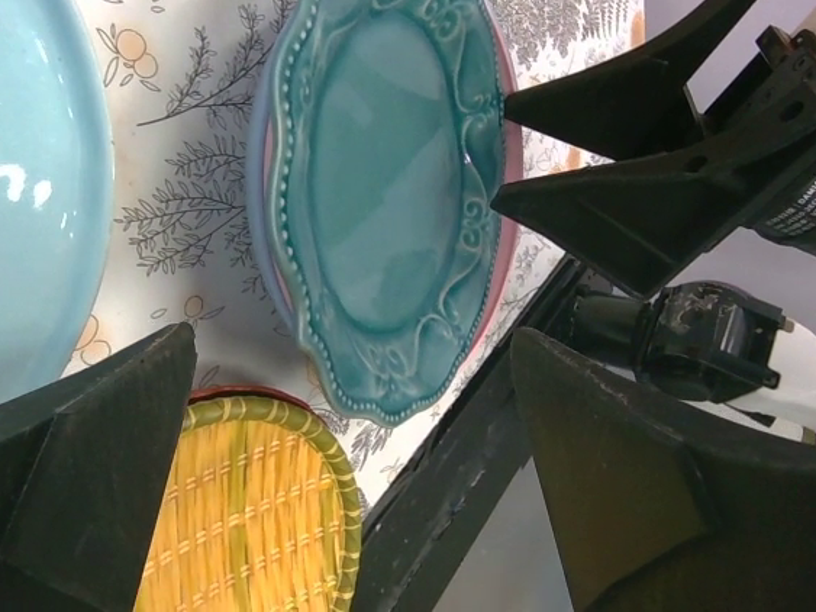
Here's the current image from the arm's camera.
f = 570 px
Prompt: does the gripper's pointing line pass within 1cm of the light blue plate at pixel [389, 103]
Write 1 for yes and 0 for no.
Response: 0

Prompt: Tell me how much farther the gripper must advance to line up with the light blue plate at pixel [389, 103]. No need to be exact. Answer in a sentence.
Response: Depth-wise, along the approach, the light blue plate at pixel [389, 103] lies in front of the fingers by 13cm.

